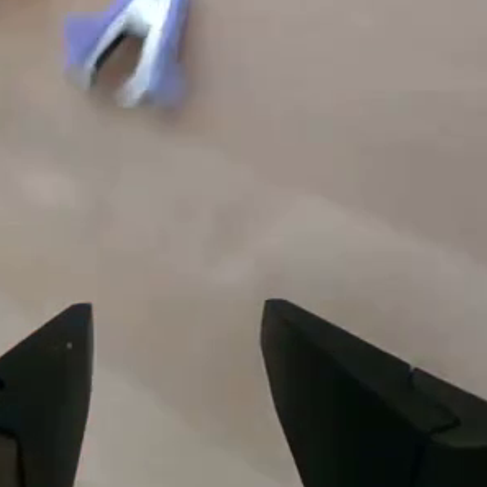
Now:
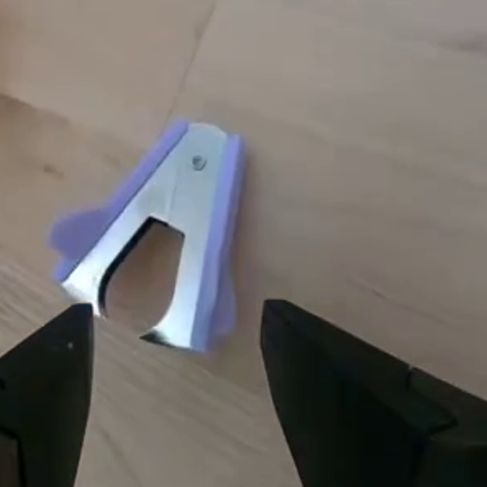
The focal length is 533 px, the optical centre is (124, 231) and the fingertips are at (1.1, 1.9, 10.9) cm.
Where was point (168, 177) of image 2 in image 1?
[138, 5]
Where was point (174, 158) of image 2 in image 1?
out of view
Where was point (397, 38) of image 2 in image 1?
out of view
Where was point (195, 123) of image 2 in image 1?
out of view
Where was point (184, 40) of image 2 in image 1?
out of view
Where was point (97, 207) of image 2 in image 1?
[93, 18]
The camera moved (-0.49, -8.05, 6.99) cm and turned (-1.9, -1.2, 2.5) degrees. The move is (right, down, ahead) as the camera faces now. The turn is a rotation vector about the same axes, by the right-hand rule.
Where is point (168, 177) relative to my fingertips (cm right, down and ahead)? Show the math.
Same point in image 1: (138, 5)
Lens distortion: small
Without the rotation = (138, 5) rotated by (1.9, 1.2, -2.5) degrees = (139, -17)
Parallax in y = -17 - 177 = -194 px
Pixels from centre = -17 - 231 = -248 px
Depth = (focal length × move down - pixels from centre × move ahead) / parallax = (533 × (-8.05) - (-248) × 6.99) / (-194) = (-4290.65 - (-1733.52)) / (-194) = -2557.13 / (-194) = 13.2 cm
Right of the camera = (x - centre x) × depth / focal length = (168 - 124) × 13.2 / 533 = 1.1 cm
Down from the camera = (y - centre y) × depth / focal length = (177 - 231) × 13.2 / 533 = -1.3 cm
Offset = (right, down, depth) - fingertips = (1.1, -1.3, 13.2) - (1.1, 1.9, 10.9) = (0.0, -3.2, 2.3) cm
Between the fingers? no
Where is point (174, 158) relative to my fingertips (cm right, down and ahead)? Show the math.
Same point in image 1: out of view, so can't triangulate
Depth ≈ 13.0 cm
Right of the camera = (x - centre x) × depth / focal length = (174 - 124) × 13.0 / 533 = 1.2 cm
Down from the camera = (y - centre y) × depth / focal length = (158 - 231) × 13.0 / 533 = -1.8 cm
Offset = (right, down, depth) - fingertips = (1.2, -1.8, 13.0) - (1.1, 1.9, 10.9) = (0.1, -3.7, 2.1) cm
Between the fingers? no
